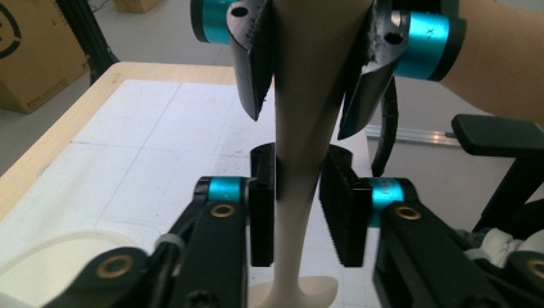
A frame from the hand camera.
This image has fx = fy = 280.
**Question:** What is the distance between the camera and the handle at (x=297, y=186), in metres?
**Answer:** Roughly 0.11 m

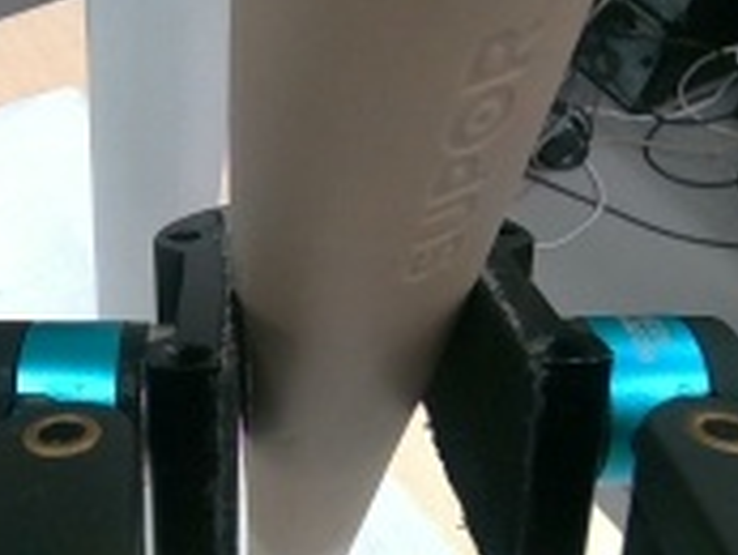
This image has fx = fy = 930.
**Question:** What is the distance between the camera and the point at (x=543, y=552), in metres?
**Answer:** Roughly 0.09 m

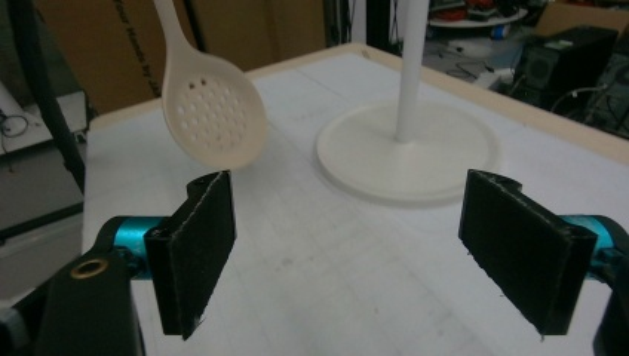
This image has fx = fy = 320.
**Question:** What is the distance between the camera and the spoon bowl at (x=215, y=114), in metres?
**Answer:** Roughly 0.31 m

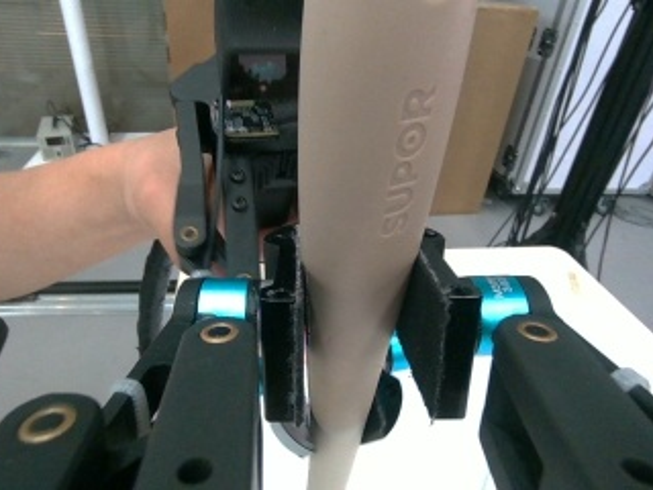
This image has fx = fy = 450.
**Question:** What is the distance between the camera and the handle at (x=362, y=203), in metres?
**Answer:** Roughly 0.07 m

